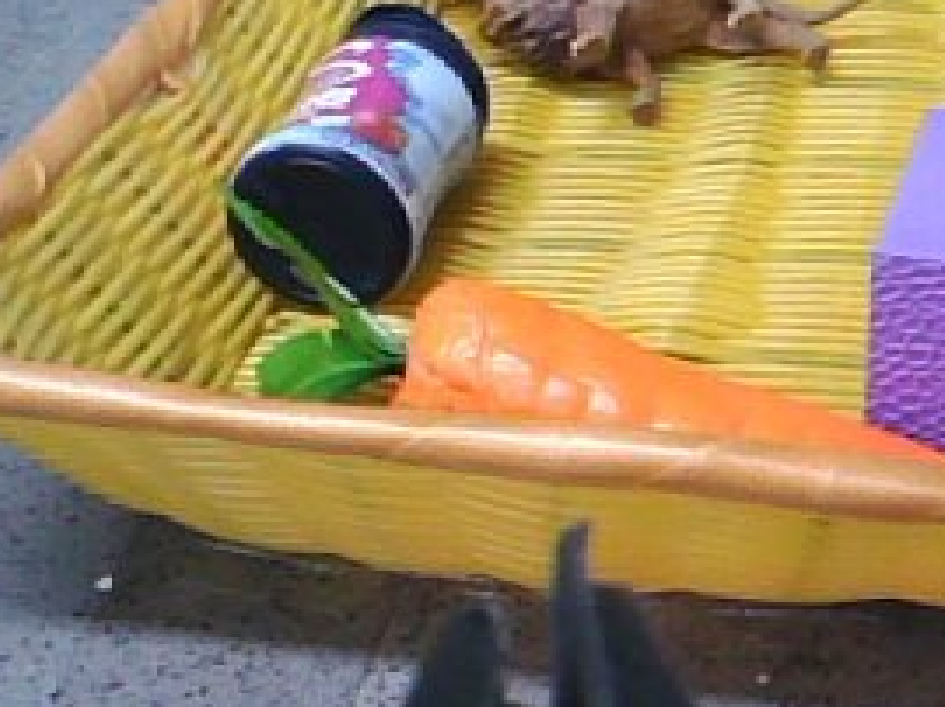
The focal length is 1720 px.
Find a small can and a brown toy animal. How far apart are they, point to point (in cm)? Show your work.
Small can: pixel (376, 141), depth ≈ 40.6 cm
Brown toy animal: pixel (617, 19), depth ≈ 49.5 cm
Difference in the image plane ≈ 7.5 cm
Depth difference = 49.5 − 40.6 = 8.9 cm
Straight-line distance = √(difference in the image plane² + depth difference²) = √(7.5² + 8.9²) = 11.6 cm
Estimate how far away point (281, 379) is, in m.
0.377
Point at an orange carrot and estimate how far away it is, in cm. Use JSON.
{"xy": [495, 351], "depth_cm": 34.3}
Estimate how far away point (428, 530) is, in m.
0.323
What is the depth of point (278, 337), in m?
0.415
